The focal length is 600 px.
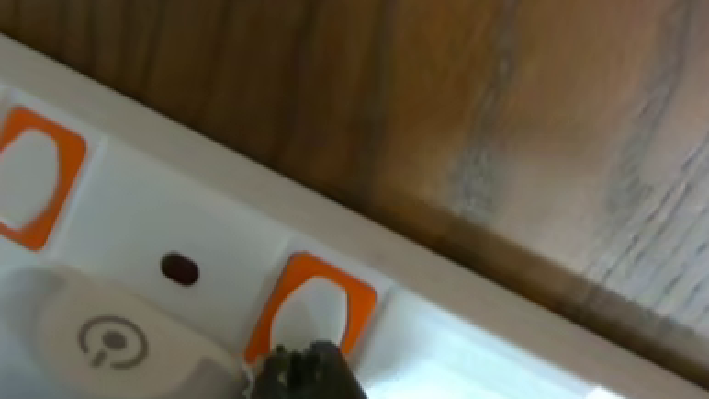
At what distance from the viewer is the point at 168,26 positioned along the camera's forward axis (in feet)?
0.349

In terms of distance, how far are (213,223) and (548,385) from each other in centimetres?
6.0

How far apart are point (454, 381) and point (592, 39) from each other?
5.8 cm

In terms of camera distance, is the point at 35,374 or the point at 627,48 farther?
the point at 627,48

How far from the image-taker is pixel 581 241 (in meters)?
0.111

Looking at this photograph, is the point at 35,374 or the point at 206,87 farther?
the point at 206,87

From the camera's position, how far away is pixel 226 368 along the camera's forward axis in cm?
8.6

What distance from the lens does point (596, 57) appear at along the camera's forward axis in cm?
9.8

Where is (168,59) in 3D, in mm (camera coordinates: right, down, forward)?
(-35, -27, 109)

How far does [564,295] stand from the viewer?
11.5 centimetres

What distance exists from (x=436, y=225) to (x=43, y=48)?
85mm

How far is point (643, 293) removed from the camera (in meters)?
0.113

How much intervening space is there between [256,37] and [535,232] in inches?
2.40

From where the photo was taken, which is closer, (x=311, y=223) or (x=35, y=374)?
(x=35, y=374)

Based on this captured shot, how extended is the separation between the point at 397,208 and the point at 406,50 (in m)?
0.029

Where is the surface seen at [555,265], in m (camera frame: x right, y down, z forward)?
(0.036, 0.012, 0.113)

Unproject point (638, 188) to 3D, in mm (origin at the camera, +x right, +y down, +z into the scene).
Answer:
(47, -2, 106)

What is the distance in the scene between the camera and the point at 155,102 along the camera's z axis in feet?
0.370

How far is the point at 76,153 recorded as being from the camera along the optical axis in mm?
97

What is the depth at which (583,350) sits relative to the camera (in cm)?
10.8
